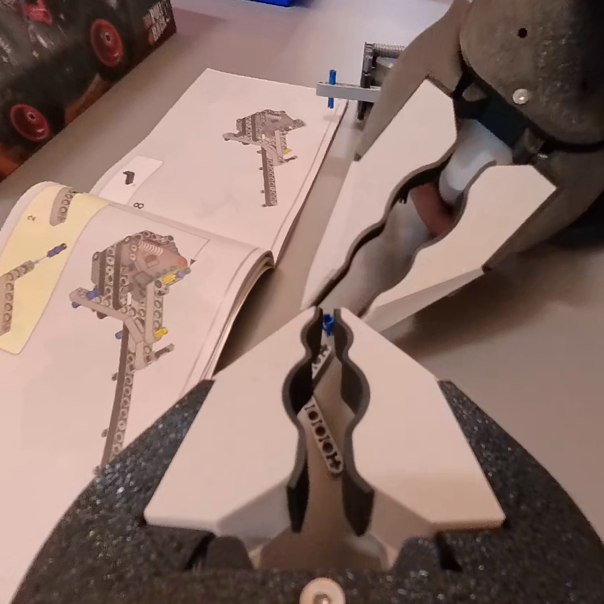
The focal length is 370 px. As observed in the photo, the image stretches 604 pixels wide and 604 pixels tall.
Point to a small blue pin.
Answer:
(328, 324)

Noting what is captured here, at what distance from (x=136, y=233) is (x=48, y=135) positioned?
0.510ft

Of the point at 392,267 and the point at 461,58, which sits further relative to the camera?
the point at 392,267

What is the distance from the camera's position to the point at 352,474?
68mm

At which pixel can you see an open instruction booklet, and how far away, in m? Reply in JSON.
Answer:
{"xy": [124, 292], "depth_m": 0.188}

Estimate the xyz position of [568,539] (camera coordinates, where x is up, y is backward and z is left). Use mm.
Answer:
(-40, -54, -45)

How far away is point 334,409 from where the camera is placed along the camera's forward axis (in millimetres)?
173

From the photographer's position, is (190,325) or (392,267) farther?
(392,267)

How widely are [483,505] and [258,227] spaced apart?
205 mm

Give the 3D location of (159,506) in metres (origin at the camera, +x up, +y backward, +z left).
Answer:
(-0.037, -0.064, 0.025)

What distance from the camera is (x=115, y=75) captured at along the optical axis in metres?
0.340

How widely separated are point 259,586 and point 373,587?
0.63 inches

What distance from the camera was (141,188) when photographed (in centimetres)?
25.8

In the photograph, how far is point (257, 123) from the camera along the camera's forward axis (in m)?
0.313

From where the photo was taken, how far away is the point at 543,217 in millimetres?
142

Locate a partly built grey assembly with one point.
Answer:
[375,69]

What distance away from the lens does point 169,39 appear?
393mm

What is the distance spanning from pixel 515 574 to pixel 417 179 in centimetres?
13.9

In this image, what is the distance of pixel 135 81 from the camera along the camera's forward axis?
0.344 meters
